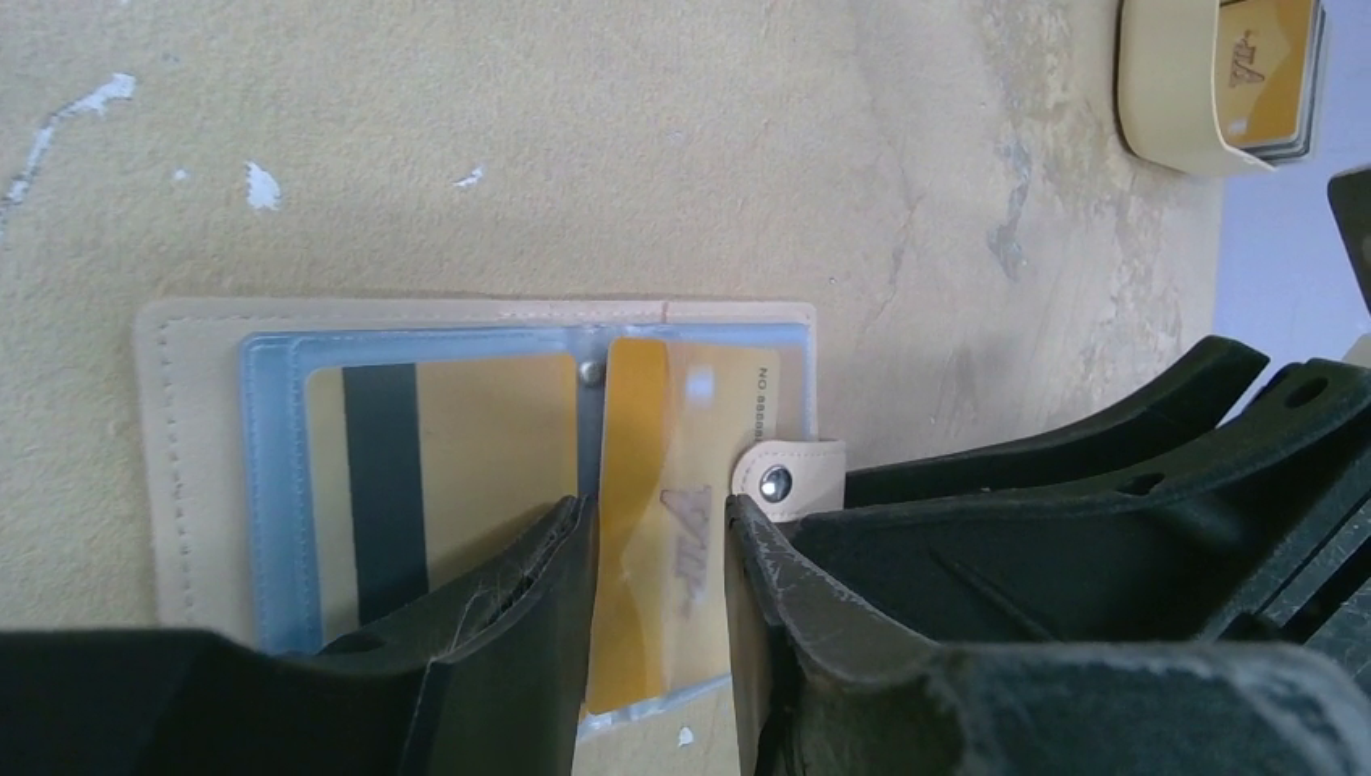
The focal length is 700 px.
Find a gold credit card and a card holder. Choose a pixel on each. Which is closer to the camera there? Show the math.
Gold credit card: at (702, 400), depth ≈ 17.5 cm
Card holder: at (298, 362), depth ≈ 11.9 cm
Comparison: 11.9 < 17.5
Closer: card holder
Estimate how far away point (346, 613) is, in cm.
12.5
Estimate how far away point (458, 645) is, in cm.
7.1
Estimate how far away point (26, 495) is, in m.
0.098
